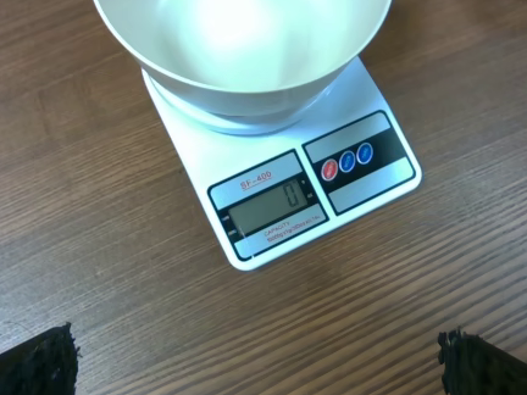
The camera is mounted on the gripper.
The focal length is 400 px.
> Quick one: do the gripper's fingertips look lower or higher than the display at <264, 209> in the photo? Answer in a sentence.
The gripper's fingertips are lower in the photo.
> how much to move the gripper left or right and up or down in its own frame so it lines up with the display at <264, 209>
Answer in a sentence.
It's 0.3 cm to the left and 4.4 cm down in the gripper's frame.
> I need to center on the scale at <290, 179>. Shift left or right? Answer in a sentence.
To center on the scale at <290, 179>, the arm must translate right.
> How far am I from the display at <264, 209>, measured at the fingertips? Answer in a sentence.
The gap between the jaw tips and the display at <264, 209> is about 17.6 cm.
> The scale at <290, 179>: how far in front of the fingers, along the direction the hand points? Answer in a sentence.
Moving straight along its axis, the tool tip reaches the level of the scale at <290, 179> after 18.4 cm.
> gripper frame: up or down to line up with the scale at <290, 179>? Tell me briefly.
The gripper should go down.
